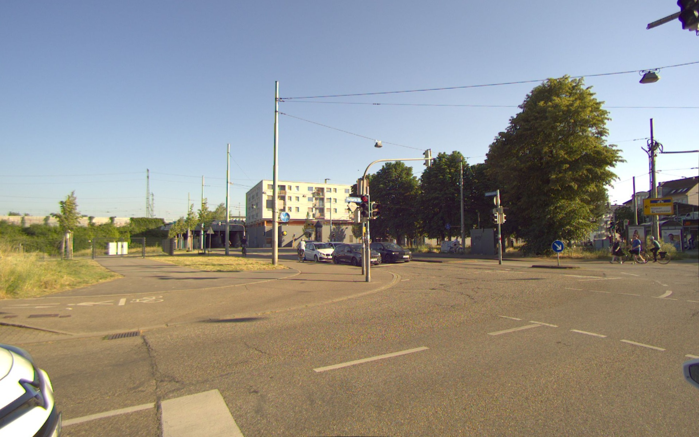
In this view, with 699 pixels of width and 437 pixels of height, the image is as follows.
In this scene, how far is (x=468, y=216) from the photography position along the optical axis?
1977 inches

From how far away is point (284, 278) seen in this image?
13.4m

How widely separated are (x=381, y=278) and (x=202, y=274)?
24.0 feet

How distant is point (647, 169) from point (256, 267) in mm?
30318

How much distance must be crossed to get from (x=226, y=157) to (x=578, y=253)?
32474mm

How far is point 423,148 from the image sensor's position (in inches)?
746

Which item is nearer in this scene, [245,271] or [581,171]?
[245,271]

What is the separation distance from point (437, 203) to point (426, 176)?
3971 millimetres

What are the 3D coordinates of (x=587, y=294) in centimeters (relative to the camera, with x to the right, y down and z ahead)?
(585, 174, 890)

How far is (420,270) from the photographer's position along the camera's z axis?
1678 centimetres

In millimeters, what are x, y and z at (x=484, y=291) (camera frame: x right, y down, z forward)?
(3579, 1835, 9711)

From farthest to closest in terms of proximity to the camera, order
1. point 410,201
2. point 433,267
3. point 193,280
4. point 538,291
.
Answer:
point 410,201 > point 433,267 > point 193,280 > point 538,291

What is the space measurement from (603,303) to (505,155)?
95.8ft

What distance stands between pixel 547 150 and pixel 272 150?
22352mm

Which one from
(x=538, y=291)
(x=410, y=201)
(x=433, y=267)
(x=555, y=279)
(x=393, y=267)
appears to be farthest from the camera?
(x=410, y=201)

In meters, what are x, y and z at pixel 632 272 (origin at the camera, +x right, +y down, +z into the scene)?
(10.25, 1.81, 13.10)

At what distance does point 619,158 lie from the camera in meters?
29.8

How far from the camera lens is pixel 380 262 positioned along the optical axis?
2279cm

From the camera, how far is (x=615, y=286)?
991 centimetres

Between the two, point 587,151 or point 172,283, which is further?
point 587,151

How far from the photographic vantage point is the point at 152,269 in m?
17.0

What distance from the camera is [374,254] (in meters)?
22.8

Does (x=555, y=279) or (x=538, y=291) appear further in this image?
(x=555, y=279)
